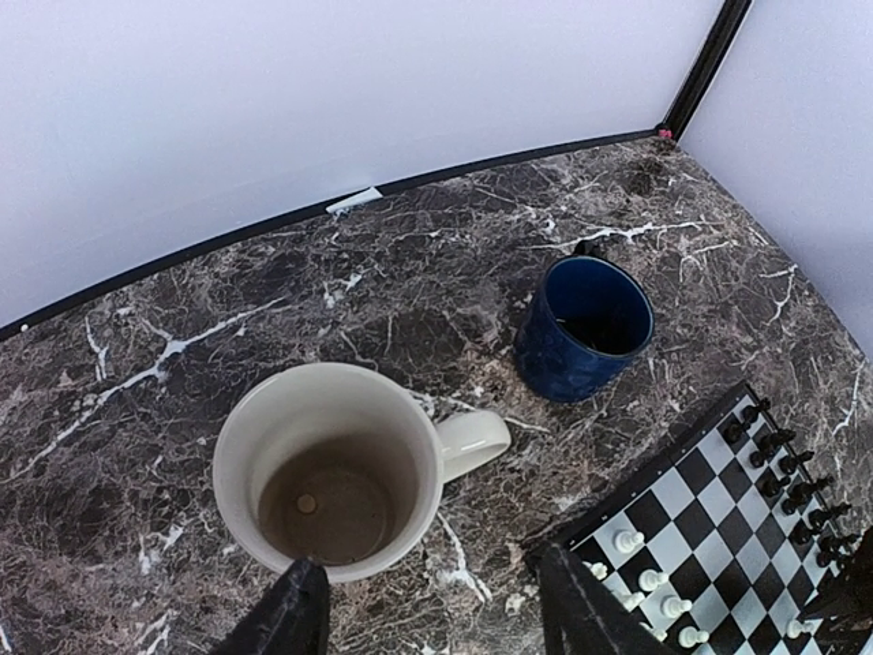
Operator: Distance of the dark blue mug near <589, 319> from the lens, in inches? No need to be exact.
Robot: 15
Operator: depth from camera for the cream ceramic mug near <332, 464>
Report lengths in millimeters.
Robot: 289
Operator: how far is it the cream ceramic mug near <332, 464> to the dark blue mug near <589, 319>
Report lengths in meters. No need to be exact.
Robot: 0.23
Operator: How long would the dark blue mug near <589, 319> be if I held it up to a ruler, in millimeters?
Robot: 115
